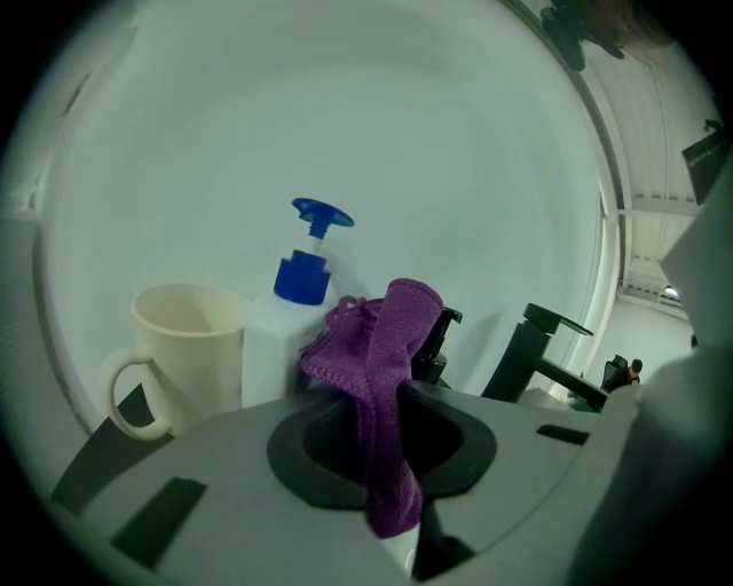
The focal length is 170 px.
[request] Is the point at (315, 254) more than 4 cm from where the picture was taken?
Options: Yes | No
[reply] Yes
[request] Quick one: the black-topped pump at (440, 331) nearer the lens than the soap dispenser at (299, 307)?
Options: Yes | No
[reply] No
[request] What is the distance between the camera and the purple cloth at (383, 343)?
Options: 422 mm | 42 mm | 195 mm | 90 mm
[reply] 90 mm
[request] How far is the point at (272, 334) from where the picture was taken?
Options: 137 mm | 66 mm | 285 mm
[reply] 66 mm
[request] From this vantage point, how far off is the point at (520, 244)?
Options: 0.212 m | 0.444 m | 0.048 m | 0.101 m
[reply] 0.212 m
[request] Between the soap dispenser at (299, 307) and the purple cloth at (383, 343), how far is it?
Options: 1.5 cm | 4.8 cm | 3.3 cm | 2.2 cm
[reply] 4.8 cm
